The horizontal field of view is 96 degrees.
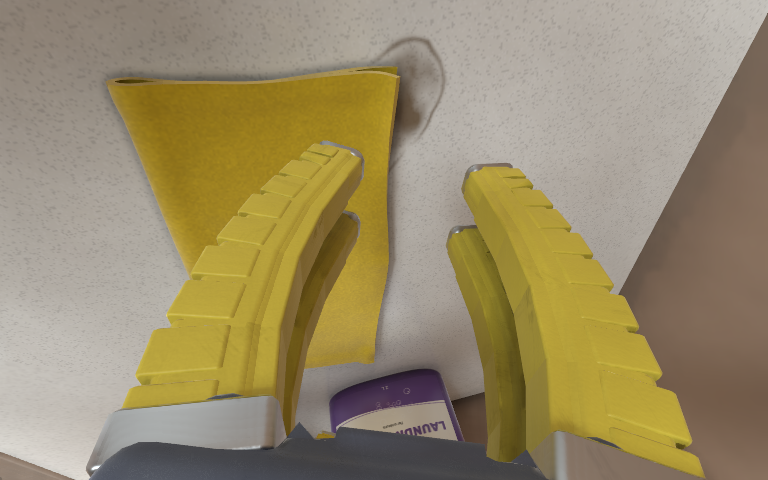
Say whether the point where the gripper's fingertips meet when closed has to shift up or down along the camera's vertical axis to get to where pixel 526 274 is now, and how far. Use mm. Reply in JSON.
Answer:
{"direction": "down", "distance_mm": 23}

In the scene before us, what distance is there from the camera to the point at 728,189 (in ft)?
1.141

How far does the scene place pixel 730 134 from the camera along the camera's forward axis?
0.335 meters

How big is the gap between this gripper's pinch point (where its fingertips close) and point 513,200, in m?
0.045

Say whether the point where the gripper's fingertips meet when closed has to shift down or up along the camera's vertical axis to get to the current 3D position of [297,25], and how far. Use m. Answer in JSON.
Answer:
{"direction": "up", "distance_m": 0.107}

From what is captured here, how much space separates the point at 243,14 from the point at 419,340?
0.371 m

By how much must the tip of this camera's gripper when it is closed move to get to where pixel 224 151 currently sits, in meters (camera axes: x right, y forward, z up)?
(-0.112, 0.078, 0.043)

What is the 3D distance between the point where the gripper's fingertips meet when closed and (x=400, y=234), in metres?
0.168

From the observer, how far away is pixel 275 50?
0.201 meters

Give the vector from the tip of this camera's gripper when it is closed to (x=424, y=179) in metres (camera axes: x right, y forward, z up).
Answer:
(0.022, 0.135, 0.035)

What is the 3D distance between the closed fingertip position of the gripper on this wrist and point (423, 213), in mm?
160

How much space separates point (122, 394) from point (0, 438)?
0.150 m

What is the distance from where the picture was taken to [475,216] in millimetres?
126

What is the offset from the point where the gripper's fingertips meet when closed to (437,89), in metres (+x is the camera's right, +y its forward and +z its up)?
(0.026, 0.089, 0.088)

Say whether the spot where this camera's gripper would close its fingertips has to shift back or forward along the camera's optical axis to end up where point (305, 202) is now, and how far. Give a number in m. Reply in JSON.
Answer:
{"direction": "back", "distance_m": 0.043}

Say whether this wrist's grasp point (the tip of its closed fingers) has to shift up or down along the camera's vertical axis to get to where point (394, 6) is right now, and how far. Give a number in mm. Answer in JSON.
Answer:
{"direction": "up", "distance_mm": 120}

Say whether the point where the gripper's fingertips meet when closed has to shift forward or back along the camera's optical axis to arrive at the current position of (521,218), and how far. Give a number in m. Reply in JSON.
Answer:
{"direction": "back", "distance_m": 0.039}

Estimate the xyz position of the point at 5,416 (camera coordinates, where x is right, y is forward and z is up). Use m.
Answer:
(-0.397, 0.366, -0.185)

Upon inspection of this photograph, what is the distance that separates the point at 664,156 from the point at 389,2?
0.940ft

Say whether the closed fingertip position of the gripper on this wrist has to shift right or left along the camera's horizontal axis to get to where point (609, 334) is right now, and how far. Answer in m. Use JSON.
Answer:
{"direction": "right", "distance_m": 0.039}
